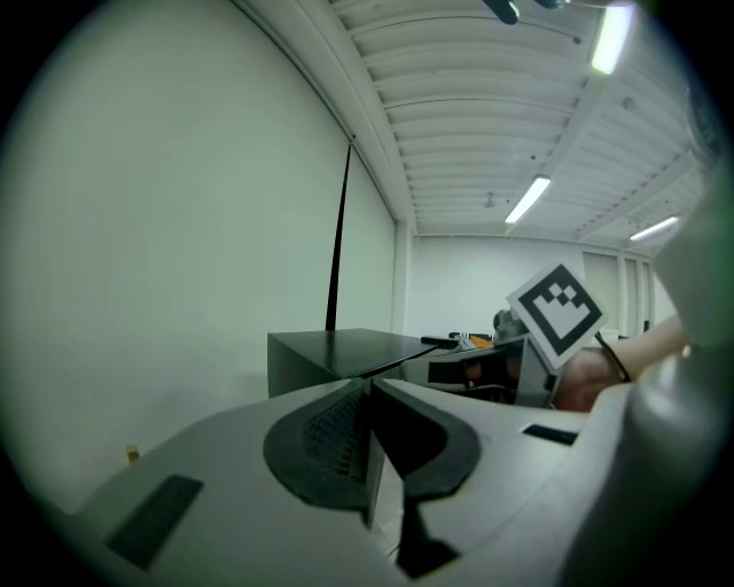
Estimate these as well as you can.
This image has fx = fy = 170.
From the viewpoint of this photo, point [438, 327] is 11.7 feet away.
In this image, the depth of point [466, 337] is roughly 10.6 feet.
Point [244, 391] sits 1.9 feet from the camera.
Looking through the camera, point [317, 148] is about 3.0 feet away.
